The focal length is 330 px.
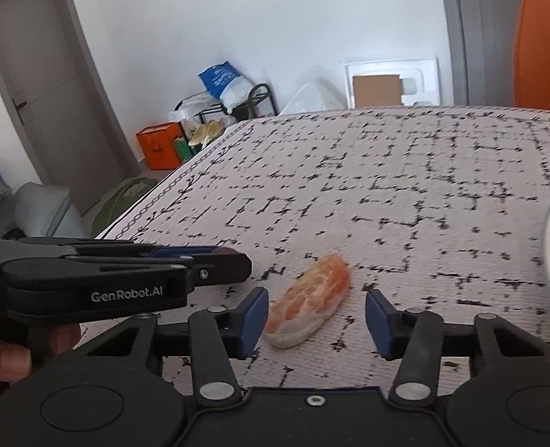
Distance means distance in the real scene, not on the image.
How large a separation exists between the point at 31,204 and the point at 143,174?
131.8 centimetres

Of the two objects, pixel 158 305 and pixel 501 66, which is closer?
pixel 158 305

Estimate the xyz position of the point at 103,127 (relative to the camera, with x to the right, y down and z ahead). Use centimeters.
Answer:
(-142.4, -76.3, 239.8)

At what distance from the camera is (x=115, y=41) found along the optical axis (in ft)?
6.894

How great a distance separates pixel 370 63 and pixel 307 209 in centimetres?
148.5

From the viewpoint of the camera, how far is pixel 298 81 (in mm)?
1739

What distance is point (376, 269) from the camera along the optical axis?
0.207m

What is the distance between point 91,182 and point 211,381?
2.786 meters

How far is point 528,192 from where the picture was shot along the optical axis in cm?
20.5

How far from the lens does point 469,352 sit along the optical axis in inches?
3.01

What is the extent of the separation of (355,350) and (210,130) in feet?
6.547

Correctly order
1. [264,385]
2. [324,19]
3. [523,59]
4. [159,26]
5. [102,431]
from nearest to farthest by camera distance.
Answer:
[102,431] < [264,385] < [523,59] < [324,19] < [159,26]

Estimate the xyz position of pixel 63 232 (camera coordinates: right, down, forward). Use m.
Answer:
(-0.994, 0.045, 1.335)

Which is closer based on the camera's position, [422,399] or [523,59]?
[422,399]

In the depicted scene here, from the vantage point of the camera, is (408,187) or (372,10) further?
(372,10)

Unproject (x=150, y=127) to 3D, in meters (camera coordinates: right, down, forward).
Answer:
(-1.018, -0.751, 2.474)

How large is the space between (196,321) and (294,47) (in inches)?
71.32

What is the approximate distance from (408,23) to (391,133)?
4.323 ft

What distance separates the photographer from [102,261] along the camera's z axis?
0.142 meters

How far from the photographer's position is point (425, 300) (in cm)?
17.5

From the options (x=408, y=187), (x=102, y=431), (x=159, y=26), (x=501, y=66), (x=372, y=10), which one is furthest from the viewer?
(x=159, y=26)

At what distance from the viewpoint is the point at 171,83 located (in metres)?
2.139

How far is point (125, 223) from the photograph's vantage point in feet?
1.208
